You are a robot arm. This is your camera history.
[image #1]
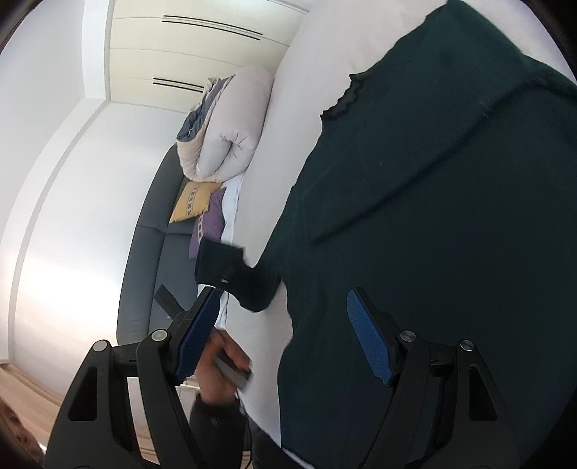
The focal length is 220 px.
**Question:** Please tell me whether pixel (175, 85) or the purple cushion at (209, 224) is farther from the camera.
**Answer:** pixel (175, 85)

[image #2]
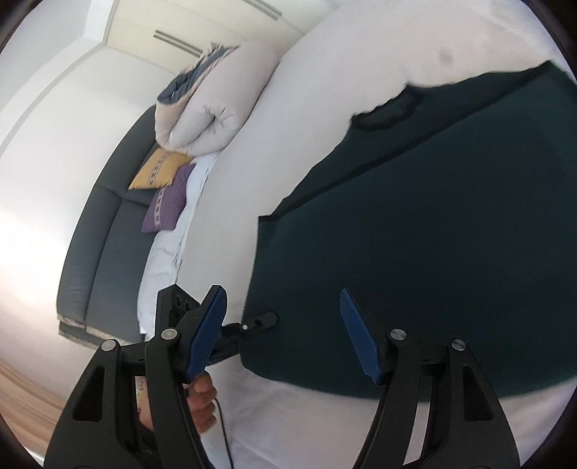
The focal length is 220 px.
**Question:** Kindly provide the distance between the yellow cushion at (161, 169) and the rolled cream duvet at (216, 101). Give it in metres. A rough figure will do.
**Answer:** about 0.7 m

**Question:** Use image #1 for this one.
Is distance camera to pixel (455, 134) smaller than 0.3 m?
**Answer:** yes

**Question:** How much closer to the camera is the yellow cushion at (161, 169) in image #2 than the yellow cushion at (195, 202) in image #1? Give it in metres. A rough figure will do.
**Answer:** 0.5 m

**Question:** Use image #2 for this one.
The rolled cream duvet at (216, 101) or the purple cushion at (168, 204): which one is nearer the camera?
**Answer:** the rolled cream duvet

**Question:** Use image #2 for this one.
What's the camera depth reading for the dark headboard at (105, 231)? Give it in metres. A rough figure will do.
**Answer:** about 1.3 m

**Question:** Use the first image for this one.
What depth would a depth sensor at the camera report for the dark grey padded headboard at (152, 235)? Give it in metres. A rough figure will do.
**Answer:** about 1.9 m

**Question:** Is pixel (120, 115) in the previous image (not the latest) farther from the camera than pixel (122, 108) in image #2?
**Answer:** yes

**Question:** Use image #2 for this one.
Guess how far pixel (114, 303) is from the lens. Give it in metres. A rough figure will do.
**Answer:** about 1.2 m

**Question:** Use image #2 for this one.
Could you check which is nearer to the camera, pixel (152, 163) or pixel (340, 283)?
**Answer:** pixel (340, 283)

